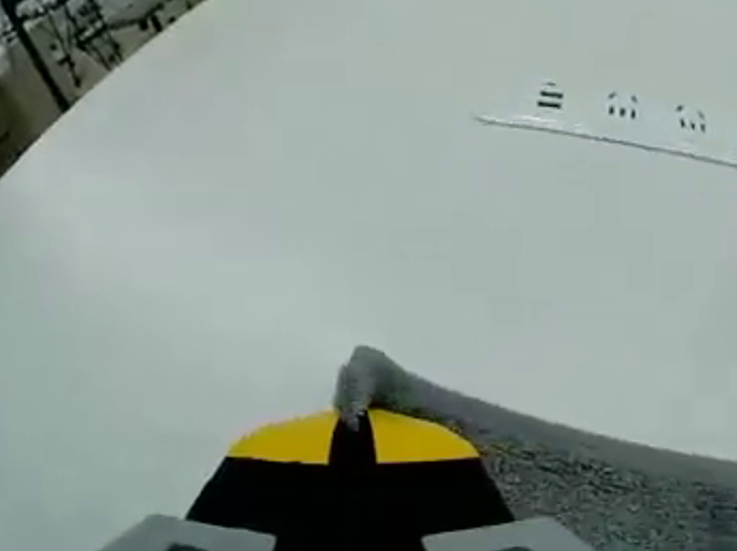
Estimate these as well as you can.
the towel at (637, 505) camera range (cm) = 11
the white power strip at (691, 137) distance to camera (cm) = 19
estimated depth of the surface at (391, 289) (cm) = 19
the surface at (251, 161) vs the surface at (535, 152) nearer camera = surface at (535, 152)
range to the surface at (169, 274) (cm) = 22
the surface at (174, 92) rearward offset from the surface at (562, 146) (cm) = 15
